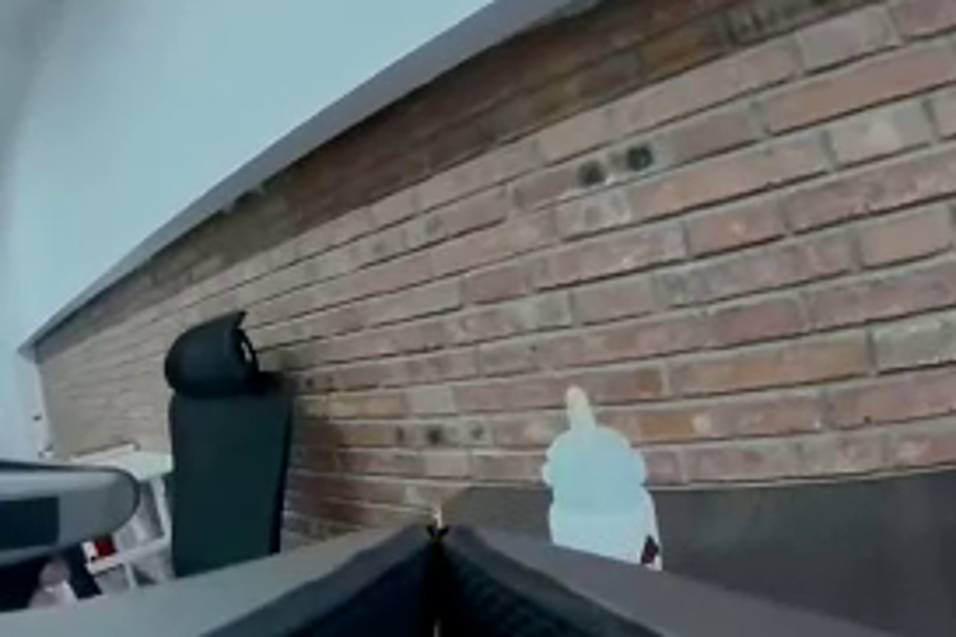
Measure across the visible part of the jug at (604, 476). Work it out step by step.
Real span: about 7.9 cm
Opposite edges: (544, 481), (645, 473)
Span in pixels = sqrt((645 - 544)^2 + (481 - 473)^2) = 101 px
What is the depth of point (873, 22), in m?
0.472
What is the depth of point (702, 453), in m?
0.630
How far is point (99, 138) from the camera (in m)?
1.591
